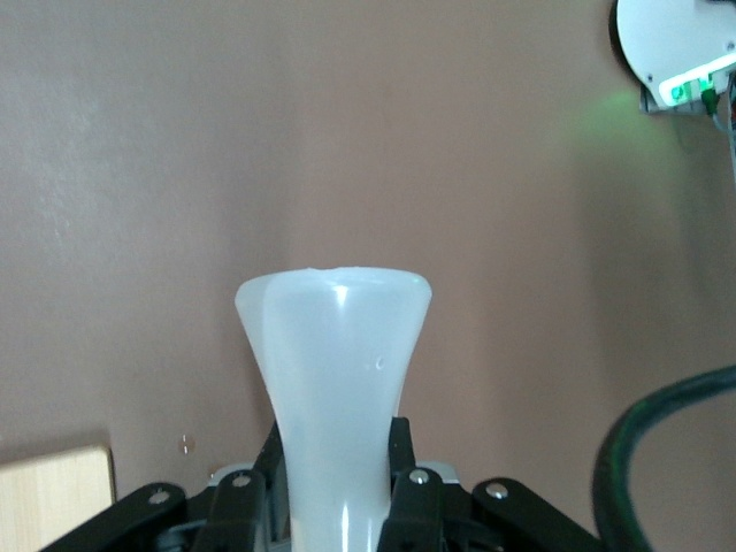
1. Need the farther of the spot at pixel (167, 239) and the whitish bottle near (335, 358) from the camera.
A. the whitish bottle near (335, 358)
B. the spot at pixel (167, 239)
B
2. How far does the spot at pixel (307, 110) lie from the point of view of this shot?
A. 9.9 inches
B. 14.2 inches
B
3. camera to the spot at pixel (459, 114) longer than camera to the spot at pixel (591, 31)?
A. Yes
B. No
B
4. Camera-to-spot at pixel (183, 248) range?
A. 5.1 inches
B. 8.0 inches
C. 12.5 inches
D. 3.3 inches
C
5. Checking: how far is the spot at pixel (608, 212) from the whitish bottle near (335, 358)?
A. 12.1 inches
B. 19.2 inches
B
6. Is it the spot at pixel (386, 36) or the spot at pixel (608, 212) that's farther from the camera?
A. the spot at pixel (608, 212)
B. the spot at pixel (386, 36)
A
7. How far from the spot at pixel (386, 36) is the spot at pixel (183, 248)?
A. 31.3 inches
B. 10.2 inches
C. 17.9 inches
D. 5.8 inches
B
